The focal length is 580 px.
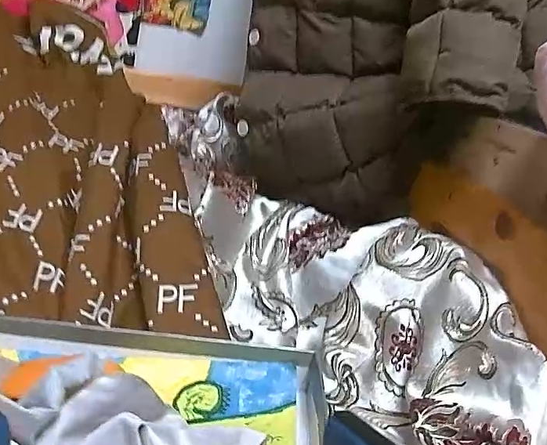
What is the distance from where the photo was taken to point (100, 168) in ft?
2.536

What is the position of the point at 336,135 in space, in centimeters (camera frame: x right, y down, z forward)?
(9.9, -13.7, 90.3)

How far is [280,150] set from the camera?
95.9cm

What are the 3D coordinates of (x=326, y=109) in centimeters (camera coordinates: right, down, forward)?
(8.5, -17.8, 90.6)

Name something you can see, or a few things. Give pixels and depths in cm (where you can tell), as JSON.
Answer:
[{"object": "floral satin sheet", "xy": [402, 320]}, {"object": "shallow tray", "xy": [312, 437]}, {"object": "quilted brown jacket", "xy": [410, 6], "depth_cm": 83.5}]

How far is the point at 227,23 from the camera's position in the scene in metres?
1.215

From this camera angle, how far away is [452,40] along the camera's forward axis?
2.408ft

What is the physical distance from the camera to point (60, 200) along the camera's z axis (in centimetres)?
72.0

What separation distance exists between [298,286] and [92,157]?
0.338 m

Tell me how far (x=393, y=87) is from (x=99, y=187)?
0.455 m

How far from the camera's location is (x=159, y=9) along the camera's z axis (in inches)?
45.98

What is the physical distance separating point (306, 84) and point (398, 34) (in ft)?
0.586

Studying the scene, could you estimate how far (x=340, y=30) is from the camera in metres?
0.887

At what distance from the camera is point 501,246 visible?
679mm

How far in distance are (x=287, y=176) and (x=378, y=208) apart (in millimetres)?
168
